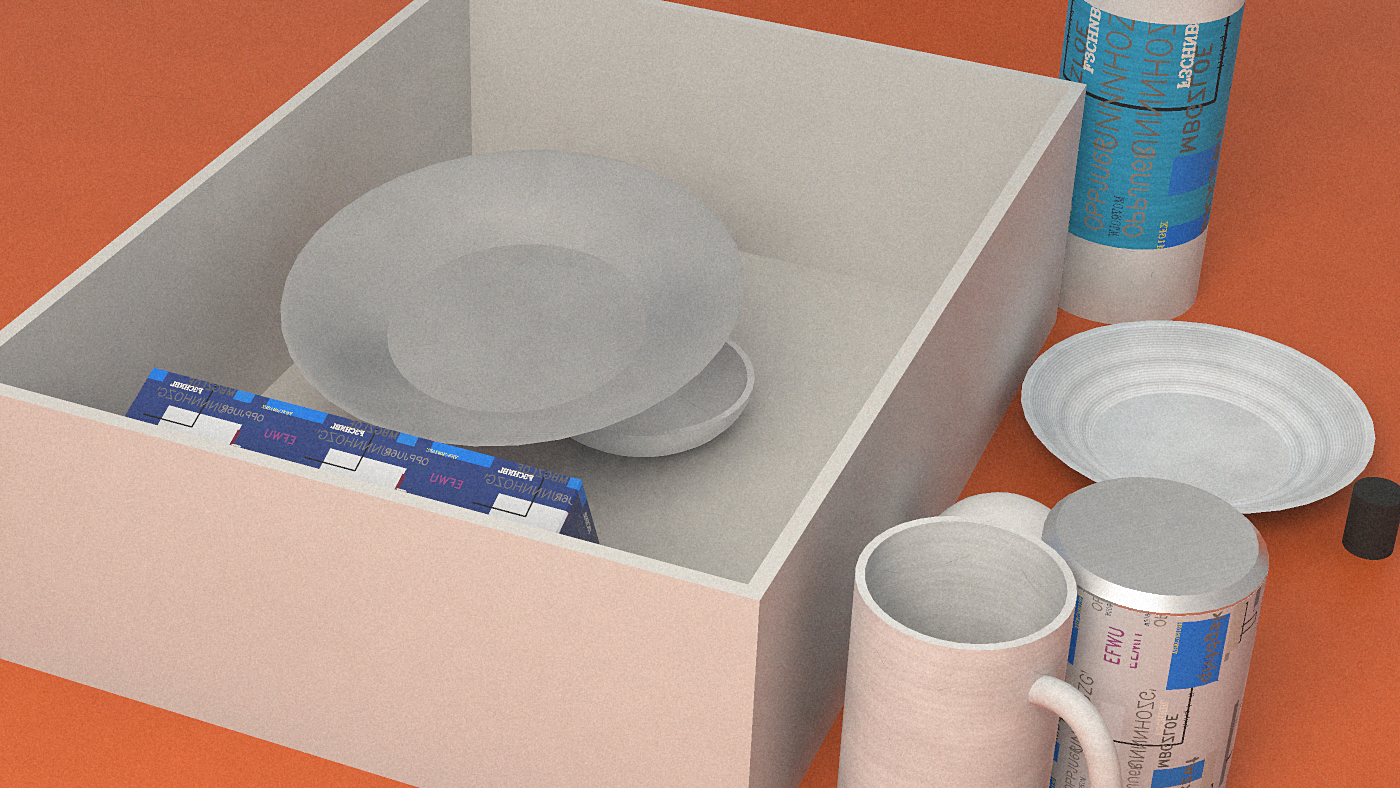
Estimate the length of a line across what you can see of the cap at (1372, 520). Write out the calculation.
True span ≈ 3.3 cm
Edges: (1364, 558), (1382, 478)
Span in the image = √((1382 − 1364)² + (558 − 478)²) = 82 px
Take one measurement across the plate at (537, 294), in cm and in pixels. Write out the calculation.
True span ≈ 18.2 cm
Edges: (282, 328), (742, 267)
Span in the image = √((742 − 282)² + (328 − 267)²) = 464 px
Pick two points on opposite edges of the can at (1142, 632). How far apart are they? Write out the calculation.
True span ≈ 6.0 cm
Edges: (1072, 632), (1255, 632)
Span in the image = 1255 − 1072 = 183 px
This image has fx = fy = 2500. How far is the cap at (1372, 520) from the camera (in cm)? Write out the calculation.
Distance = focal length × true span ÷ span in the image = 2500 × 3.3 ÷ 82 = 100.6 cm
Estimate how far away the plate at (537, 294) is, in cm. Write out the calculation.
Distance = focal length × true span ÷ span in the image = 2500 × 18.2 ÷ 464 = 98.1 cm
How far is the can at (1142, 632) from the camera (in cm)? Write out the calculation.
Distance = focal length × true span ÷ span in the image = 2500 × 6.0 ÷ 183 = 82.0 cm
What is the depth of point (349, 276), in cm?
101.0
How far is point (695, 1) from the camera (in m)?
1.433
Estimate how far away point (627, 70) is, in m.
1.159
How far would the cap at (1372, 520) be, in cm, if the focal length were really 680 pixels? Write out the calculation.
Distance = focal length × true span ÷ span in the image = 680 × 3.3 ÷ 82 = 27.4 cm
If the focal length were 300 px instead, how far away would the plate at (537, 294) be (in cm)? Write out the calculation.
Distance = focal length × true span ÷ span in the image = 300 × 18.2 ÷ 464 = 11.8 cm
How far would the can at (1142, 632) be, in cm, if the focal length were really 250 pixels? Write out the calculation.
Distance = focal length × true span ÷ span in the image = 250 × 6.0 ÷ 183 = 8.2 cm
